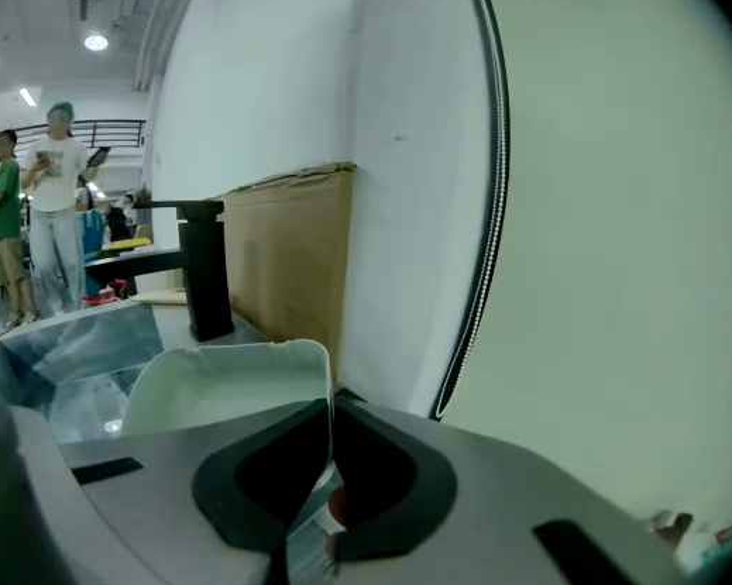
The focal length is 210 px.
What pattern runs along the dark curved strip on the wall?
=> It has a line of small, light, bead-like dots running along it.
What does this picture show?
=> It shows a close-up view of a gripper grasping a pale plastic container near a sink with a black faucet, with people in the background.
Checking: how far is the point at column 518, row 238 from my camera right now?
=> Approx. 11.3 inches
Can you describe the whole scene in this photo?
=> A gripper with black fingertips is holding the edge of a pale, shallow plastic container beside a sink with a black faucet. A piece of brown cardboard leans against the white wall behind the faucet. On the left, people are standing in a bright indoor space with ceiling lights and a railing higher up.
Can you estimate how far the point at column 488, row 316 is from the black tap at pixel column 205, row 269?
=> Approx. 16.4 inches
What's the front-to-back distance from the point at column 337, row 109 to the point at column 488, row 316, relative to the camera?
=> Approx. 5.1 inches
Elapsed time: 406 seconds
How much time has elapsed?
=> 406 seconds have elapsed.
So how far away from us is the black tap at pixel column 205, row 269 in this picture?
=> Approx. 8.3 inches
